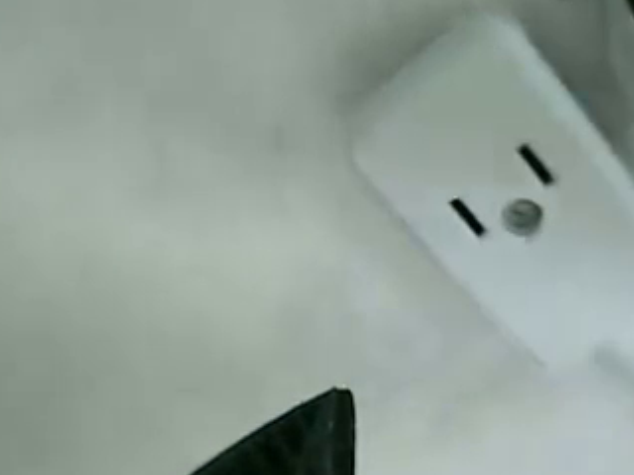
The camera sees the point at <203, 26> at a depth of 14.1 cm.
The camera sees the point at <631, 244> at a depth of 12.6 cm.
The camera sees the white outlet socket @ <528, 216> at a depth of 12.7 cm.
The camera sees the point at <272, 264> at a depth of 15.2 cm.
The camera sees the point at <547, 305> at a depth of 13.1 cm.
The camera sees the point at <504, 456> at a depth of 16.1 cm.
